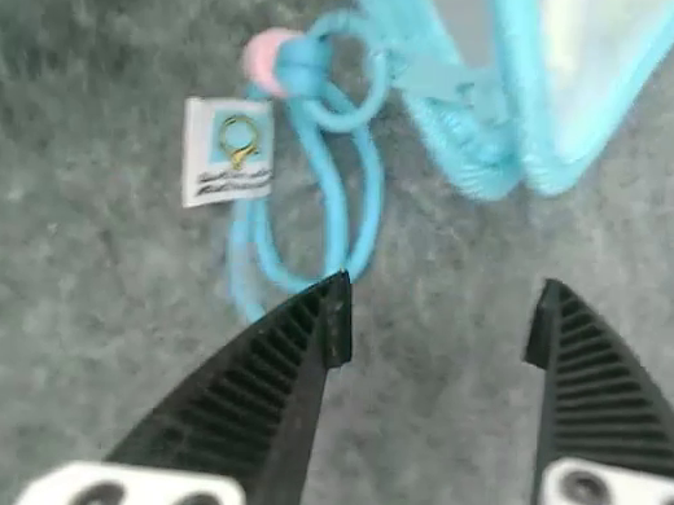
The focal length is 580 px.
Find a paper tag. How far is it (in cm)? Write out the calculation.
Position in the image: (228, 132)
Endpoints: (226, 201), (230, 99)
Apparent size = sqrt((230 - 226)**2 + (201 - 99)**2) = 102 px
Real size ~ 3.1 cm
Depth = focal length * real size / apparent size = 580 * 3.1 / 102 = 17.6 cm
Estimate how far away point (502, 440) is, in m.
0.220
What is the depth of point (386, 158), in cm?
19.9
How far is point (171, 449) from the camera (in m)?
0.080
